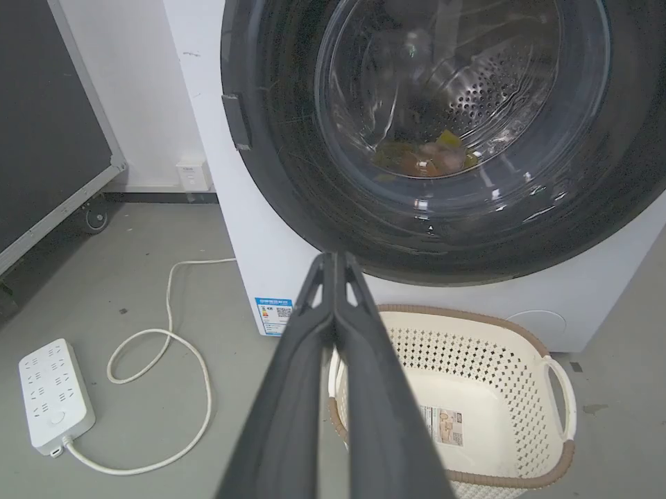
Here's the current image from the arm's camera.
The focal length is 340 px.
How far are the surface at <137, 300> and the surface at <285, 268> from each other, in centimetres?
Around 51.4 cm, point to point.
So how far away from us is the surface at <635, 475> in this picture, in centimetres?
It's roughly 48.1 cm from the lens.
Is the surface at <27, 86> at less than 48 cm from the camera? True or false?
false
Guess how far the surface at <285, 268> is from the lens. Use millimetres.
It's about 565 mm away.
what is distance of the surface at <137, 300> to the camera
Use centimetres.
The surface at <137, 300> sits about 85.7 cm away.
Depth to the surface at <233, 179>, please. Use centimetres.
46.8 cm.
